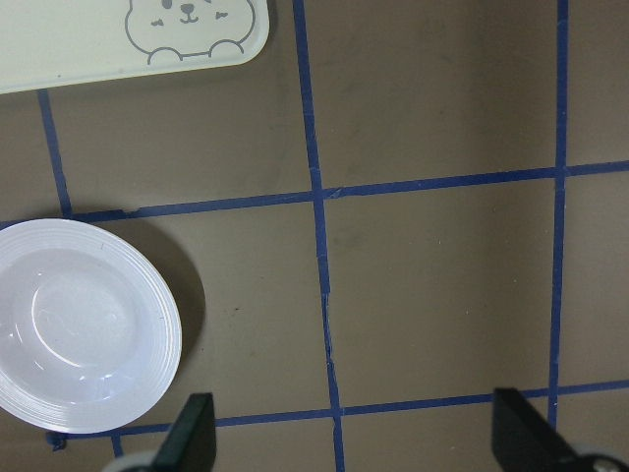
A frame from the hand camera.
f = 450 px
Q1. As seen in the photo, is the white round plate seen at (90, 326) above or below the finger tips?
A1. In the photo, the white round plate seen at (90, 326) is above the finger tips.

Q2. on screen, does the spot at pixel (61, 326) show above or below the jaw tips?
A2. The spot at pixel (61, 326) appears above the jaw tips in the picture.

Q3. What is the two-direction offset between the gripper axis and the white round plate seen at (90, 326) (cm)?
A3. The gripper should go 24.6 cm left and 6.4 cm down.

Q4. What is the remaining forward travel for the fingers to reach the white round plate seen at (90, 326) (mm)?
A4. Approx. 305 mm.

